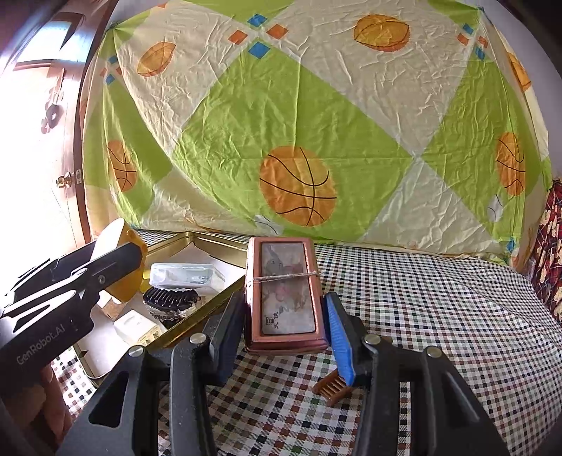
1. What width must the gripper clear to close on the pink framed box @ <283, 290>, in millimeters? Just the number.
40
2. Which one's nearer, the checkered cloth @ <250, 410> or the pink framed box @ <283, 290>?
pink framed box
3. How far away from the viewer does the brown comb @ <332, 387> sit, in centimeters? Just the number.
14.7
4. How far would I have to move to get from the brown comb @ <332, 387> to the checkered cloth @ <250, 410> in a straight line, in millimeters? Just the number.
71
